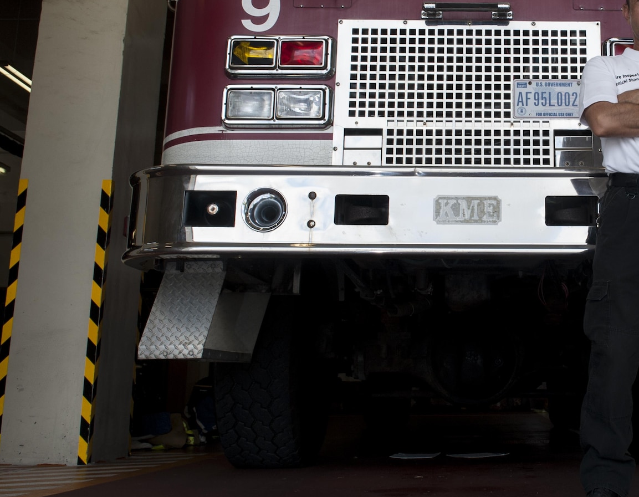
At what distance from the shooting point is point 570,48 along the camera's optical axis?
3613 millimetres

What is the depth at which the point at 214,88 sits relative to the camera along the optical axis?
12.4 feet

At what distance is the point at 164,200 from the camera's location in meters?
3.50

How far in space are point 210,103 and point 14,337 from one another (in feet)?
10.8

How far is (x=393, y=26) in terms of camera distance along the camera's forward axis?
3.70 meters

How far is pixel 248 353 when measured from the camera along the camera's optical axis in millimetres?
4209

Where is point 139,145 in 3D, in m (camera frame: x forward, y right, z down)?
(7.05, -1.37, -0.79)

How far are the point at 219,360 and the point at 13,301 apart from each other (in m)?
2.89

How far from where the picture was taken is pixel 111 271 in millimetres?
6577

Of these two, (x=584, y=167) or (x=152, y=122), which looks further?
(x=152, y=122)

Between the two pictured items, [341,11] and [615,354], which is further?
[341,11]

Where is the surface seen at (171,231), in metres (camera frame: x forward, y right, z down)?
(3.47, -0.55, -0.07)

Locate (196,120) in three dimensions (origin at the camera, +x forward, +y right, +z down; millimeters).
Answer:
(3802, -508, -533)

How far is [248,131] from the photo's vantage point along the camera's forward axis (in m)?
3.71

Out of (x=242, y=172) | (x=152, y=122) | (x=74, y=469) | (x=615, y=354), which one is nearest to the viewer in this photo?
(x=615, y=354)

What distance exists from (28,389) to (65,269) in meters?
0.82

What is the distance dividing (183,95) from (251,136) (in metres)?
0.40

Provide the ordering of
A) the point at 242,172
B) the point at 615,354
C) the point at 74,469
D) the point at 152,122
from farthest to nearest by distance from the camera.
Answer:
1. the point at 152,122
2. the point at 74,469
3. the point at 242,172
4. the point at 615,354

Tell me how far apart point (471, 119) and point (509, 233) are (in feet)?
1.85

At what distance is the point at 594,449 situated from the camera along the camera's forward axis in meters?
2.87

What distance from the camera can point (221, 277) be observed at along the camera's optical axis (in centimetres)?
389

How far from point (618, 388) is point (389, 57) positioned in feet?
5.28

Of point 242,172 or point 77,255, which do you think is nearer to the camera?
point 242,172
